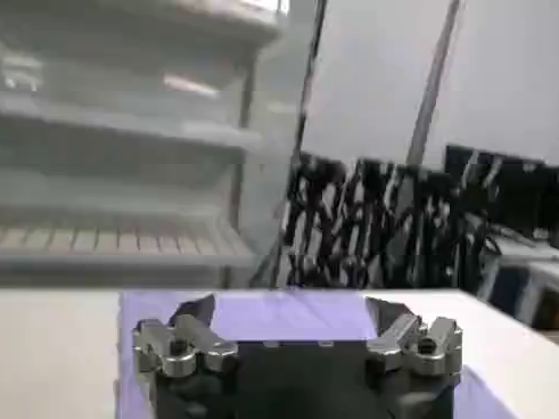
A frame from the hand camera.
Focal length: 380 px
more remote of the spot at (x=301, y=132) and the shirt at (x=279, y=318): the spot at (x=301, y=132)
the spot at (x=276, y=150) depth value: 1.2 metres
the spot at (x=416, y=257) vs the spot at (x=41, y=148) nearer: the spot at (x=41, y=148)
the spot at (x=502, y=238) camera distance: 2.0 metres
farther object (the spot at (x=369, y=91) | the spot at (x=307, y=202)): the spot at (x=369, y=91)
distance between the shirt at (x=279, y=318) and the spot at (x=41, y=148): 1.0 metres
